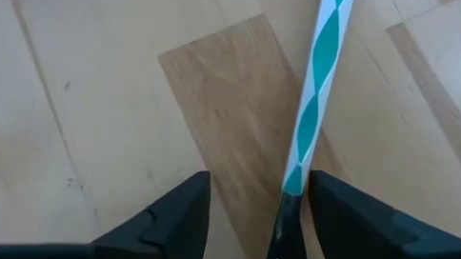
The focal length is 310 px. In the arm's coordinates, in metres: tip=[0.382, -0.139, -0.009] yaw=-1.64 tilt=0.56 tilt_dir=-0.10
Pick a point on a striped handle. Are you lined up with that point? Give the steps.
Striped handle: pixel (300, 171)
Spot straight below the gripper: (260, 185)
Gap right in the image ≈ 0.011 m
Gap up in the image ≈ 0.004 m
Image right, in the arm's axes = (cos(yaw), sin(yaw)) = (cos(-1.64), sin(-1.64)) = (-0.069, -0.998)
Image up, in the arm's axes = (-sin(yaw), cos(yaw)) = (0.998, -0.069)
Move = gap right × image right + gap up × image up = 0.011 × (-0.069, -0.998) + 0.004 × (0.998, -0.069) = (0.003, -0.011) m
Target = tip + move = (0.382, -0.139) + (0.003, -0.011) = (0.385, -0.150) m
Length of the move = √(0.003² + (-0.011)²) = 0.011 m
Lined up (within 0.02 m)? 0.011 < 0.02, so yes
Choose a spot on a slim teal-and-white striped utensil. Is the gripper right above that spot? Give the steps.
Slim teal-and-white striped utensil: pixel (318, 70)
Spot straight below the gripper: (260, 185)
Gap right in the image ≈ 0.018 m
Gap up in the image ≈ 0.037 m
Image right, in the arm's axes = (cos(yaw), sin(yaw)) = (cos(-1.64), sin(-1.64)) = (-0.069, -0.998)
Image up, in the arm's axes = (-sin(yaw), cos(yaw)) = (0.998, -0.069)
Move = gap right × image right + gap up × image up = 0.018 × (-0.069, -0.998) + 0.037 × (0.998, -0.069) = (0.036, -0.021) m
Target = tip + move = (0.382, -0.139) + (0.036, -0.021) = (0.418, -0.160) m
Length of the move = √(0.036² + (-0.021)²) = 0.042 m
Lined up (within 0.02 m)? 0.042 ≥ 0.02, so no
